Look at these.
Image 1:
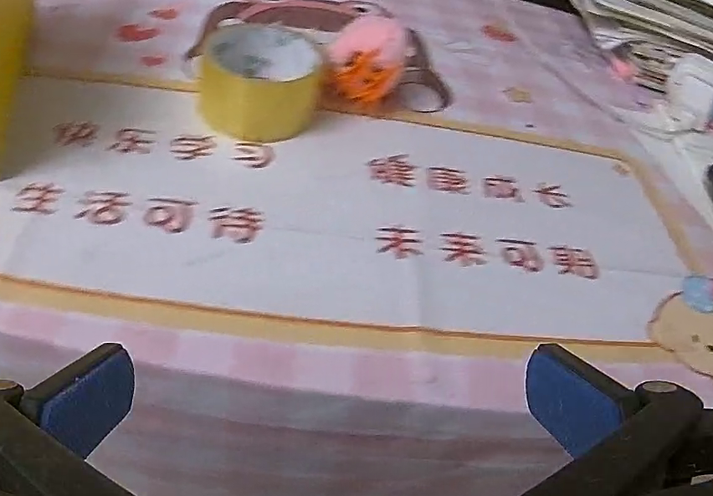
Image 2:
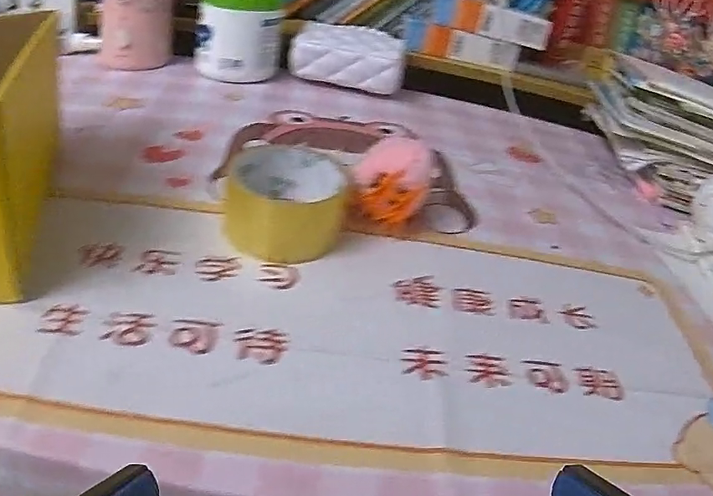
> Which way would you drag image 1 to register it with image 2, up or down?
down
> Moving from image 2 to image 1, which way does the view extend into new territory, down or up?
down
